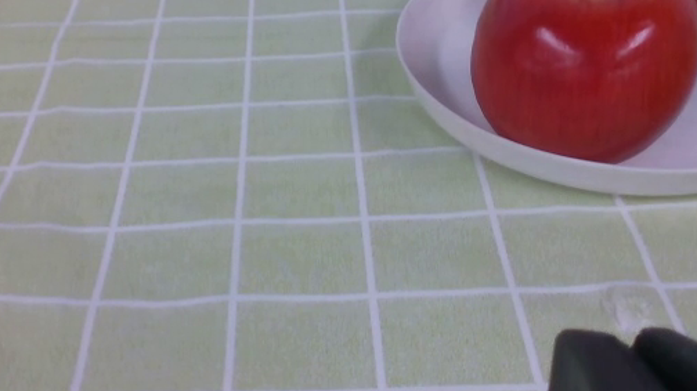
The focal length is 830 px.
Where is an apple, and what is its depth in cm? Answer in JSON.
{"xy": [587, 58], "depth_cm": 28.3}
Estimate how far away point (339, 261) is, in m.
0.301
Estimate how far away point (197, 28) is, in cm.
43.3
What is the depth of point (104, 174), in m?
0.346
